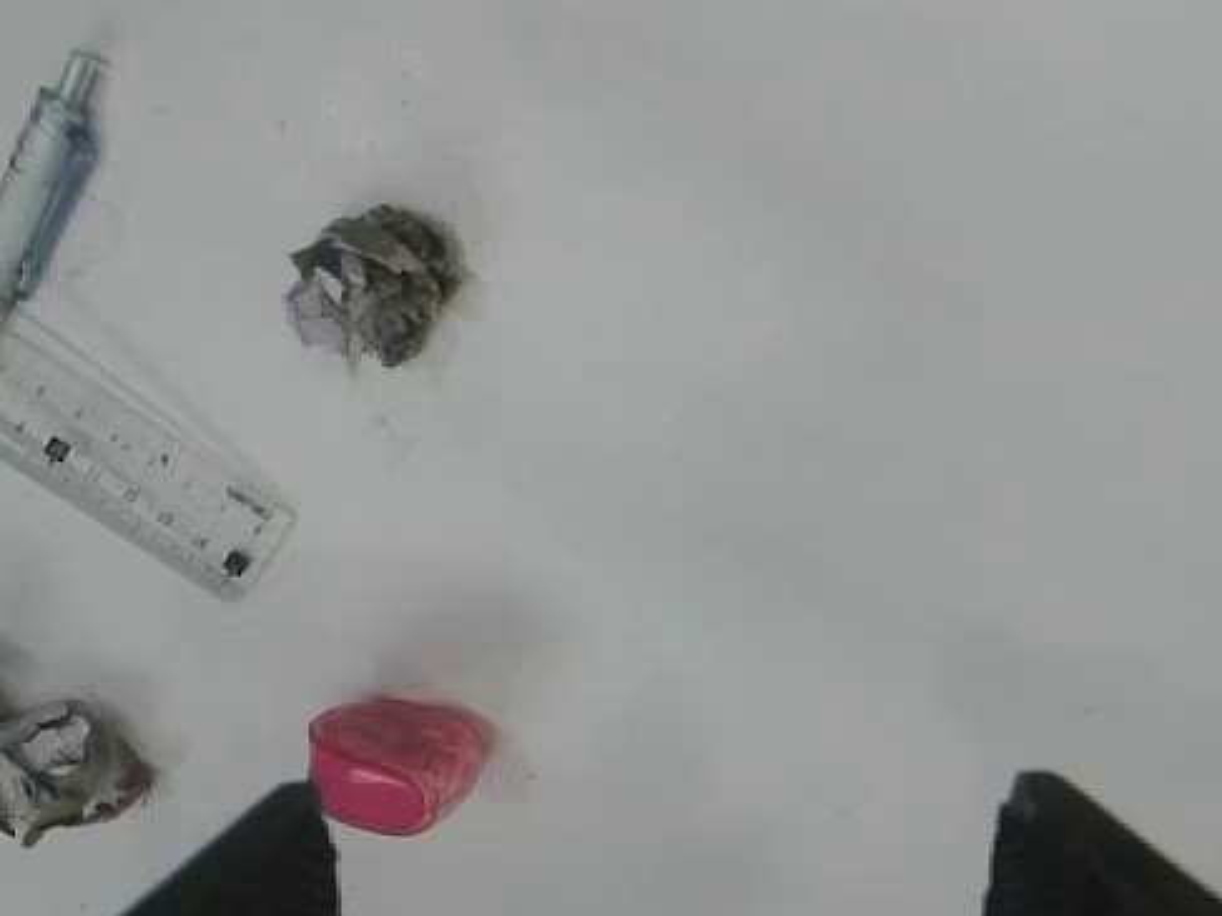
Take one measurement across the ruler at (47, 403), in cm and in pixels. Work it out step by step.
Real span ~ 3.2 cm
Endpoints: (5, 463), (81, 357)
Span in the image = sqrt((81 - 5)**2 + (463 - 357)**2) = 130 px
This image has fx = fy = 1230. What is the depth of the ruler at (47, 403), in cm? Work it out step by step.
Distance = focal length * real span / span in the image = 1230 * 3.2 / 130 = 30.3 cm
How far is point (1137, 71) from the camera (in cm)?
25.9
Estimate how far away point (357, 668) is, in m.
0.316
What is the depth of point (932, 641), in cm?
29.3
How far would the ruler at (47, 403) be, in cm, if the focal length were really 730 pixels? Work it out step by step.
Distance = focal length * real span / span in the image = 730 * 3.2 / 130 = 18.0 cm
